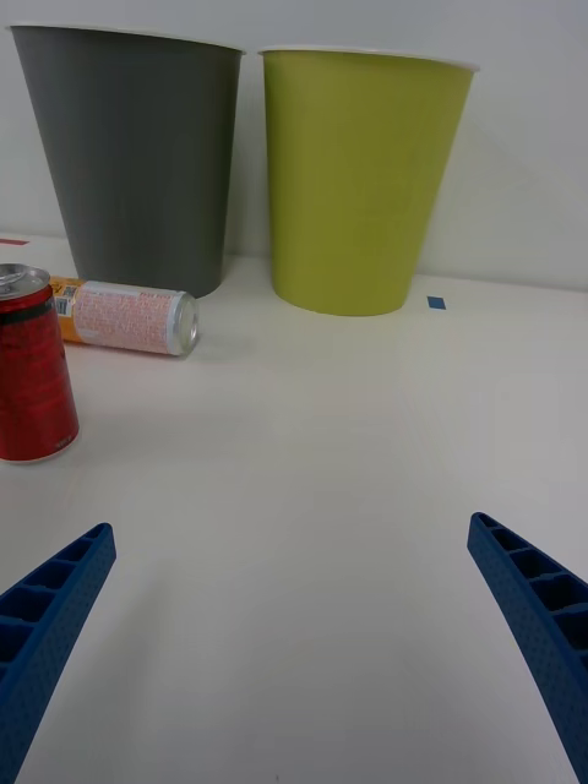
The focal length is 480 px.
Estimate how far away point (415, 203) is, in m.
0.457
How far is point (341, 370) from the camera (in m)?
0.404
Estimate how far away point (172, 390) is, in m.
0.361
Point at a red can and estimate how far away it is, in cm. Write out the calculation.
Location: (37, 407)
Edges: (39, 270), (39, 458)
Size in pixels = 458 − 270 = 188 px
True size ≈ 10.8 cm
Distance = focal length × true size ÷ size in pixels = 480 × 10.8 ÷ 188 = 27.6 cm
